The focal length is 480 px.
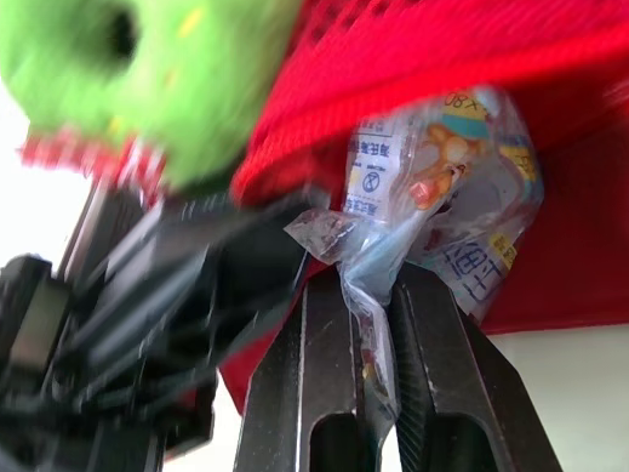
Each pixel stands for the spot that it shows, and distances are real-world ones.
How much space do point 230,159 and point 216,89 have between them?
1.2cm

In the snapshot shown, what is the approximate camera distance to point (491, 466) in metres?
0.053

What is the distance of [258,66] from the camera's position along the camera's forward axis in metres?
0.073

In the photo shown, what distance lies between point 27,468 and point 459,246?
0.099 m

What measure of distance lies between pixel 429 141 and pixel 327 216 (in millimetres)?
20

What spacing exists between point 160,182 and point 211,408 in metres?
0.061

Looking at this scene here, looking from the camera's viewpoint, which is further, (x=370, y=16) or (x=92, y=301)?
(x=92, y=301)

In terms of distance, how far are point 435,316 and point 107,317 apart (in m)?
0.061

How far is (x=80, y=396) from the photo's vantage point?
0.297 feet

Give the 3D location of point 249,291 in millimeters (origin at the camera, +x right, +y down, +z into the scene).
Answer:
(-11, 10, 82)

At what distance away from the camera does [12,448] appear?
9.5 cm

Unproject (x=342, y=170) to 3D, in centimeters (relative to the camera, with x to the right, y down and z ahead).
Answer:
(0.5, -1.1, 7.9)

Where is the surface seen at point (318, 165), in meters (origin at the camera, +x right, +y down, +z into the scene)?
(0.001, -0.011, 0.075)

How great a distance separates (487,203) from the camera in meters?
0.089

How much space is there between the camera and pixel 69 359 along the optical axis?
0.303ft

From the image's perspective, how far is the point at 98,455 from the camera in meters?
0.096

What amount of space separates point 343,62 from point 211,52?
21 mm

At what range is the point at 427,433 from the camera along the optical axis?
0.189 ft

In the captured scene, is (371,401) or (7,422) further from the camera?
(7,422)

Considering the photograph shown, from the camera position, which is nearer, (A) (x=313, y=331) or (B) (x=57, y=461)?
(A) (x=313, y=331)

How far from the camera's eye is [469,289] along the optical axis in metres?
0.092
